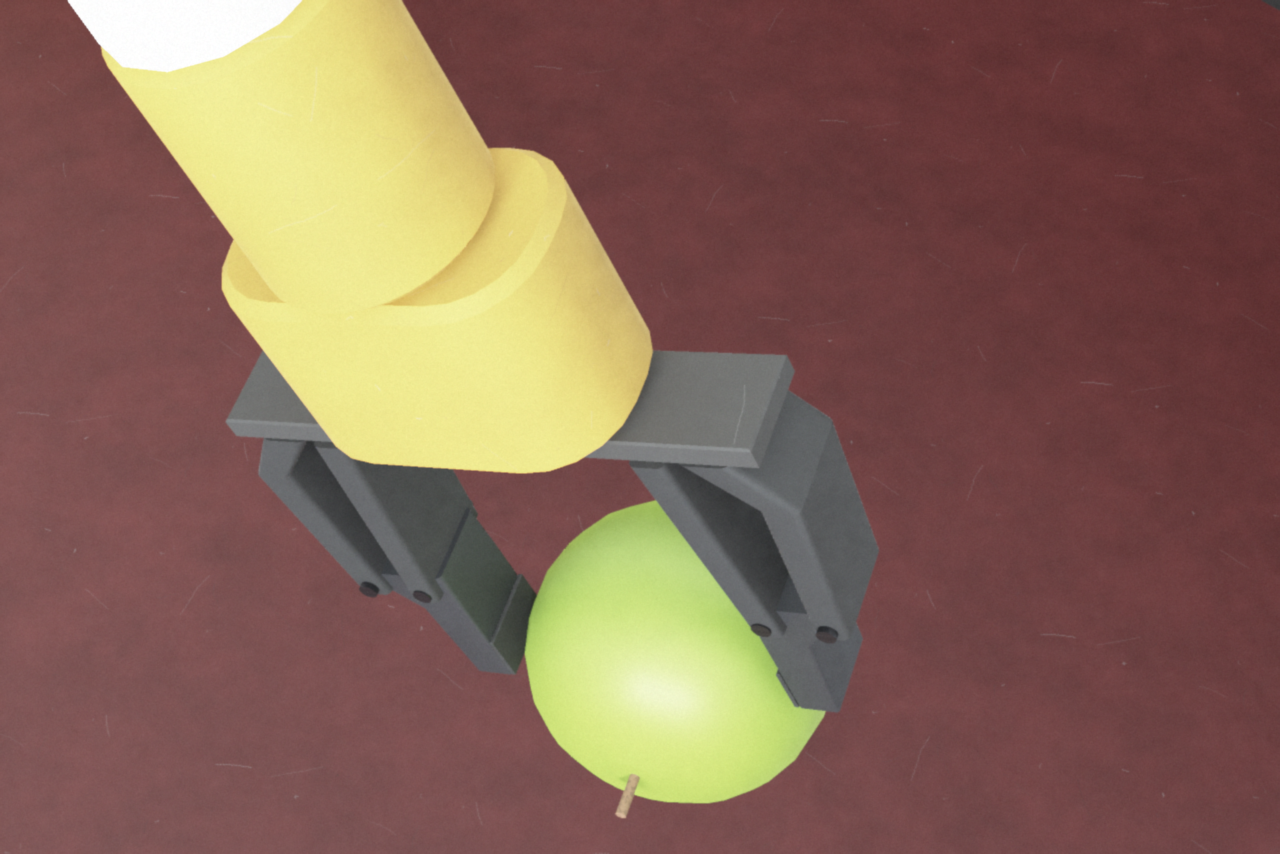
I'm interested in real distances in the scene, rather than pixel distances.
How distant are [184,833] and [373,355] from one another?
123.6cm

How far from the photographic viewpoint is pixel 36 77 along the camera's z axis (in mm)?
2155

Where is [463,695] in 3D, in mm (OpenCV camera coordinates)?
(-131, 199, 1681)

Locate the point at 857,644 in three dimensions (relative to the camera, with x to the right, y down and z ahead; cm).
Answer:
(4.9, 4.9, 51.2)

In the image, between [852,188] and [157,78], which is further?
[852,188]

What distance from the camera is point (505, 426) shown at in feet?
1.40

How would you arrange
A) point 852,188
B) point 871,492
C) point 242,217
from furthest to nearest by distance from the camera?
point 852,188 → point 871,492 → point 242,217

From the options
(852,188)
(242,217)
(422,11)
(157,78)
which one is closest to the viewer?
(157,78)

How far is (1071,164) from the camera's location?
212.9 centimetres

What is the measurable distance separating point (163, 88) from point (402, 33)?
0.140 ft

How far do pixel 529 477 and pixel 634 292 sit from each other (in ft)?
0.78

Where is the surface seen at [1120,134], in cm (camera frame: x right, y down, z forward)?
(45.8, -27.9, 216.2)

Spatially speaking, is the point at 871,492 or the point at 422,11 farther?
the point at 422,11

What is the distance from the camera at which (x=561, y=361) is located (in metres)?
0.42

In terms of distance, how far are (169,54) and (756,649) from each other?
20.7 centimetres

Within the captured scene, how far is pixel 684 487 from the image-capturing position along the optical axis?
1.458 ft

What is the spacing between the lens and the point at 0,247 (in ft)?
6.54

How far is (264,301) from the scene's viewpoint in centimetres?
42.4

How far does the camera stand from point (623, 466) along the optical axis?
6.050 ft

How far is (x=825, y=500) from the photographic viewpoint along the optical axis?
0.45 metres

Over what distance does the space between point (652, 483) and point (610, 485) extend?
1.39 meters

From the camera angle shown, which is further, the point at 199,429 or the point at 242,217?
the point at 199,429

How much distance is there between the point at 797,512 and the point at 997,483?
1.44m
